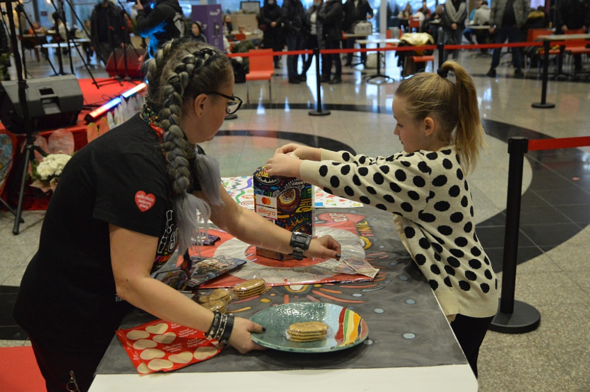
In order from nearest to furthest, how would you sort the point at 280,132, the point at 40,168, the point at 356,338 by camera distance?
the point at 356,338
the point at 40,168
the point at 280,132

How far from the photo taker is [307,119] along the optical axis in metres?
7.49

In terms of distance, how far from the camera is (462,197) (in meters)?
1.52

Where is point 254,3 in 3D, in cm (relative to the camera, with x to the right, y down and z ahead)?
(-106, -502, 1469)

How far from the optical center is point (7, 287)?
3.14 meters

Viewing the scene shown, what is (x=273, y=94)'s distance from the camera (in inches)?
389

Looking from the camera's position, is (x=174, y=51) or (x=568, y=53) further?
(x=568, y=53)

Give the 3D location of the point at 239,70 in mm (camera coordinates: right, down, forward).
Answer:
(-1059, -2388, 10703)

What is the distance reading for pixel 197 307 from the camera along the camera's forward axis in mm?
1218

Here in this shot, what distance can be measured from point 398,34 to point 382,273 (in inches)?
512

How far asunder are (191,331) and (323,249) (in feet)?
1.60

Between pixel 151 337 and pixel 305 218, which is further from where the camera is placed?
pixel 305 218

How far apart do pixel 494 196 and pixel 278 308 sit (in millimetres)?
3346

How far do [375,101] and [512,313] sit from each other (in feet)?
21.2

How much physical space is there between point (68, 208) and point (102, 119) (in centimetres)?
398

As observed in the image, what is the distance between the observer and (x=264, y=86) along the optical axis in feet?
36.5

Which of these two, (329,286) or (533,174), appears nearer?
(329,286)

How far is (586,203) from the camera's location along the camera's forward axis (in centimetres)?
410

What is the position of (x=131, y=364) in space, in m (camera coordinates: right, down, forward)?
(-0.34, 0.35, 1.17)

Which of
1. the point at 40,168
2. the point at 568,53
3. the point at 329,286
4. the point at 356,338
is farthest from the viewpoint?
the point at 568,53

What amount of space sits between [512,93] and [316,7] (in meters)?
4.64

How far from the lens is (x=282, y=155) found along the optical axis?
1621mm

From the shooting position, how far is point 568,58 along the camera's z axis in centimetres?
1226
